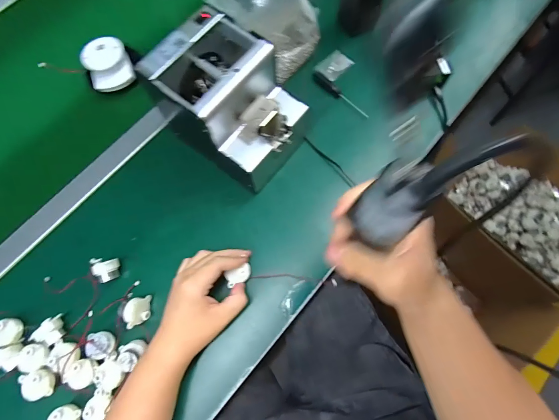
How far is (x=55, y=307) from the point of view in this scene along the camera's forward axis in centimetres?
41.8

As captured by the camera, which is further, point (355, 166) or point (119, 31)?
point (119, 31)

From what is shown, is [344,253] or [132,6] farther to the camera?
[132,6]

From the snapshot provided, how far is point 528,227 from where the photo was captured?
0.85m

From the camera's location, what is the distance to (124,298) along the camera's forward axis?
0.41m

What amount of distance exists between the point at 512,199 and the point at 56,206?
1.11m

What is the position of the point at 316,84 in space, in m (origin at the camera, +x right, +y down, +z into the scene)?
(0.061, -0.208, 0.511)

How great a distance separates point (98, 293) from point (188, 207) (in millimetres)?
170

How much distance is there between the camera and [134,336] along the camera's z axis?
0.40 metres

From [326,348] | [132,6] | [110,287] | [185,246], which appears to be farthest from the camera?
[132,6]

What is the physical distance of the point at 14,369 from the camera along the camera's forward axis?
380mm

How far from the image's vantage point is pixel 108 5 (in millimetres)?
754

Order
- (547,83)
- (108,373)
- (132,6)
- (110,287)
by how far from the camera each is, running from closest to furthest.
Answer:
1. (108,373)
2. (110,287)
3. (132,6)
4. (547,83)

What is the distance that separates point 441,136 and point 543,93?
48.34 inches

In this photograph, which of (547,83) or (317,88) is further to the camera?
(547,83)

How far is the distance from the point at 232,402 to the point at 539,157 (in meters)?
1.08

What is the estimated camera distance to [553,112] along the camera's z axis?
1.29 m

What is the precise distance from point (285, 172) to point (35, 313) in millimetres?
394

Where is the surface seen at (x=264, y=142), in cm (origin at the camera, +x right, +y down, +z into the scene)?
(-1.9, -8.6, 39.3)

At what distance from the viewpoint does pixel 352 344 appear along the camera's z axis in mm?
527

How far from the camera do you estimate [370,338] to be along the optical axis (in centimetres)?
53.3

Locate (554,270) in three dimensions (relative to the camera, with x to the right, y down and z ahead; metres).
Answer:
(0.769, 0.170, 0.860)

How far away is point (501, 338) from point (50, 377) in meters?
1.18
